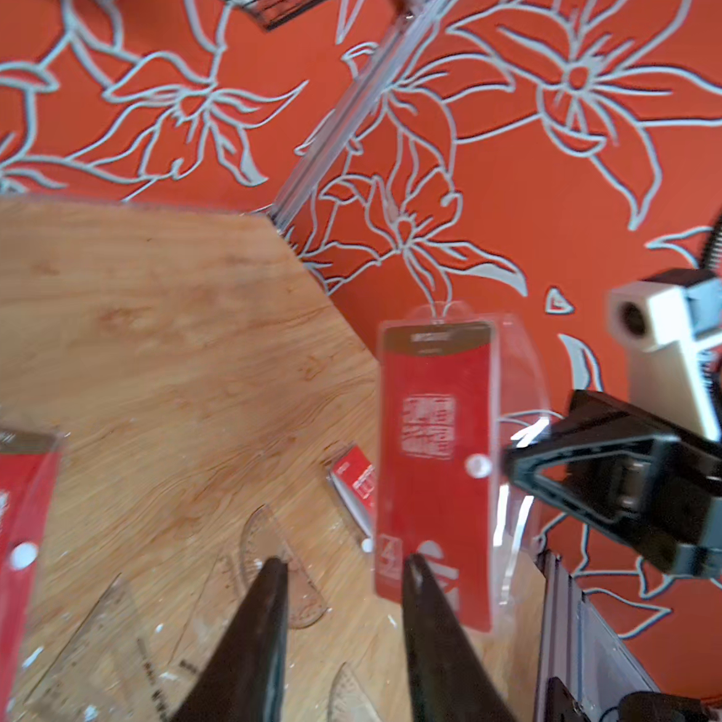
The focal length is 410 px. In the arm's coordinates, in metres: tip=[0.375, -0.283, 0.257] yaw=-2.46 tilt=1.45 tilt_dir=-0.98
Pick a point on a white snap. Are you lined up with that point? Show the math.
White snap: at (26, 551)
Spot straight below the gripper: below the picture
Error right in the picture ≈ -0.066 m
Error up in the picture ≈ 0.084 m
Picture right, in the arm's axes = (cos(yaw), sin(yaw)) = (cos(-2.46), sin(-2.46)) = (-0.777, -0.630)
Picture up, in the arm's axes = (-sin(yaw), cos(yaw)) = (0.630, -0.777)
Move = error right · picture right + error up · picture up = -0.066 · (-0.777, -0.630) + 0.084 · (0.630, -0.777) = (0.104, -0.024) m
Target = tip + move = (0.375, -0.283) + (0.104, -0.024) = (0.479, -0.307) m
Distance to move = √(0.104² + (-0.024)²) = 0.107 m
Lined up (within 0.02 m)? 0.107 ≥ 0.02, so no
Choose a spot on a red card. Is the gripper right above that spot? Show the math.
Red card: at (436, 508)
Spot straight below the gripper: below the picture
Error right in the picture ≈ 0.117 m
Error up in the picture ≈ 0.096 m
Picture right, in the arm's axes = (cos(yaw), sin(yaw)) = (cos(-2.46), sin(-2.46)) = (-0.777, -0.630)
Picture up, in the arm's axes = (-sin(yaw), cos(yaw)) = (0.630, -0.777)
Move = error right · picture right + error up · picture up = 0.117 · (-0.777, -0.630) + 0.096 · (0.630, -0.777) = (-0.030, -0.148) m
Target = tip + move = (0.375, -0.283) + (-0.030, -0.148) = (0.345, -0.431) m
Distance to move = √((-0.030)² + (-0.148)²) = 0.151 m
Lined up (within 0.02 m)? 0.151 ≥ 0.02, so no
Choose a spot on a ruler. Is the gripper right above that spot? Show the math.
Ruler: at (264, 541)
Spot straight below the gripper: below the picture
Error right in the picture ≈ 0.093 m
Error up in the picture ≈ 0.149 m
Picture right, in the arm's axes = (cos(yaw), sin(yaw)) = (cos(-2.46), sin(-2.46)) = (-0.777, -0.630)
Picture up, in the arm's axes = (-sin(yaw), cos(yaw)) = (0.630, -0.777)
Move = error right · picture right + error up · picture up = 0.093 · (-0.777, -0.630) + 0.149 · (0.630, -0.777) = (0.022, -0.174) m
Target = tip + move = (0.375, -0.283) + (0.022, -0.174) = (0.397, -0.457) m
Distance to move = √(0.022² + (-0.174)²) = 0.175 m
Lined up (within 0.02 m)? 0.175 ≥ 0.02, so no
